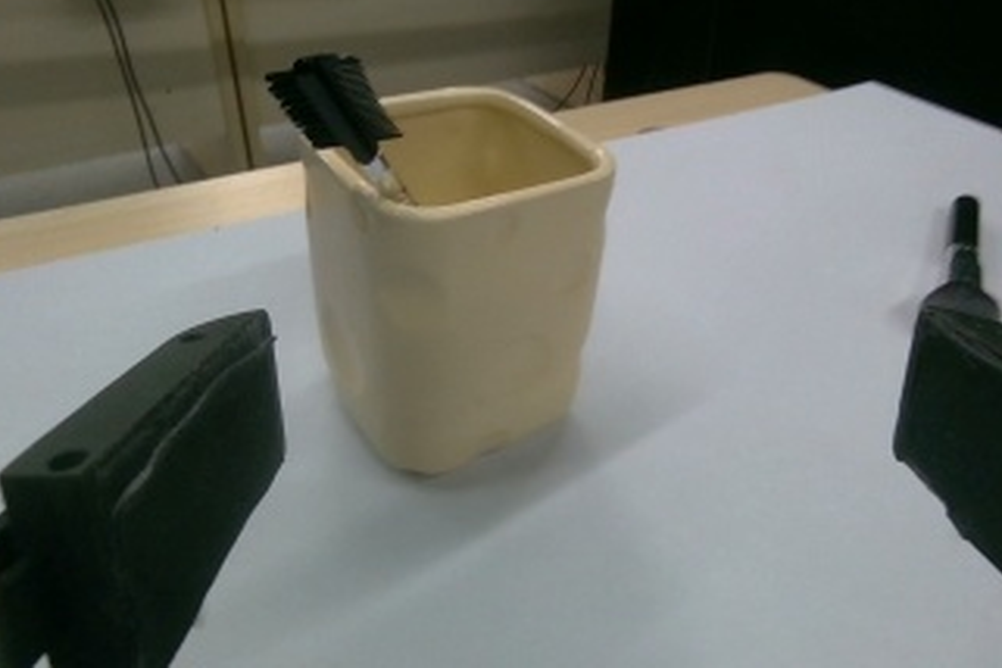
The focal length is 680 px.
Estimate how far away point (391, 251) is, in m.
0.178
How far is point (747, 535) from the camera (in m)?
0.231
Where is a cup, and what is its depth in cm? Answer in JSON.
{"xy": [460, 285], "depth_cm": 18.8}
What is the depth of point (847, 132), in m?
0.538
